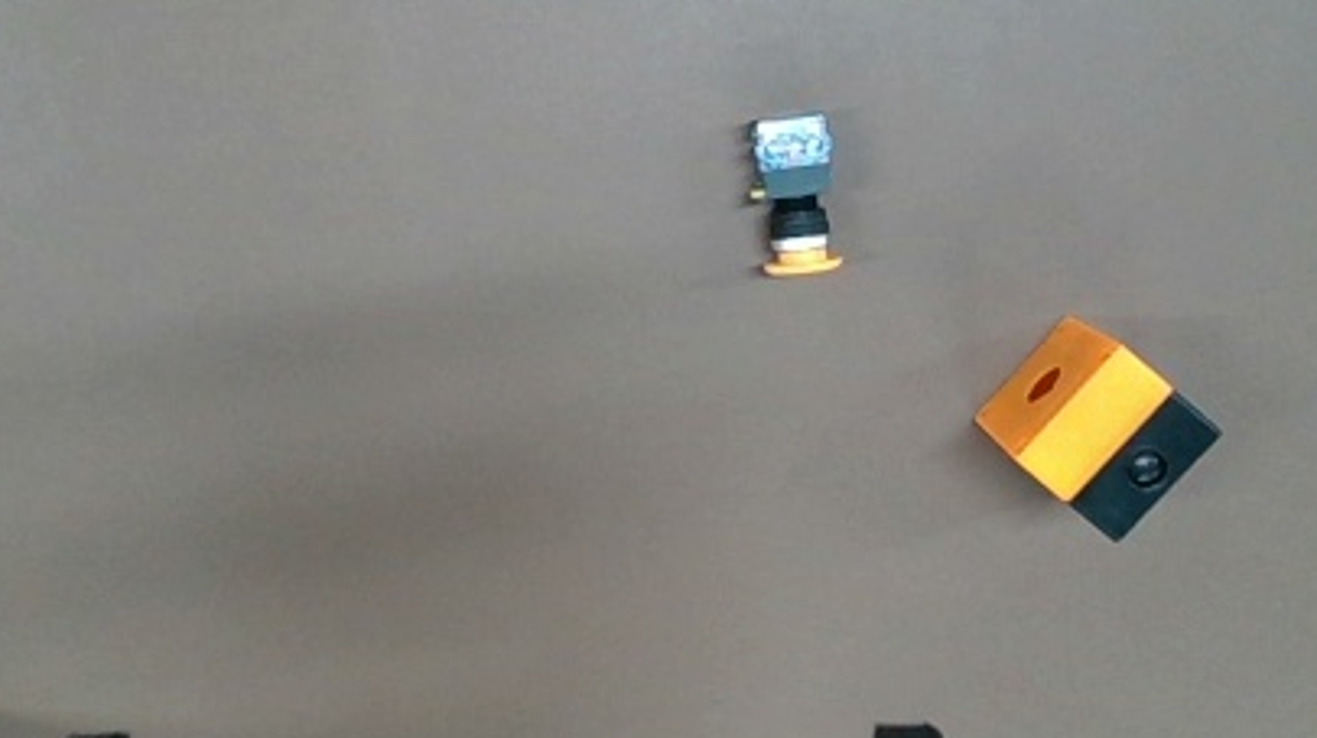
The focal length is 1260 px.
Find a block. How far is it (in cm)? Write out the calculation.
Location: (1081, 417)
Endpoints: (1025, 359), (1166, 489)
Size in pixels = √((1166 - 1025)² + (489 - 359)²) = 192 px
Physical size ≈ 9.2 cm
Depth = focal length · physical size / size in pixels = 1260 · 9.2 / 192 = 60.4 cm
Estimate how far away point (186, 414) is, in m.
0.669
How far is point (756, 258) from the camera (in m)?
0.642
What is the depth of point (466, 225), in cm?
64.5
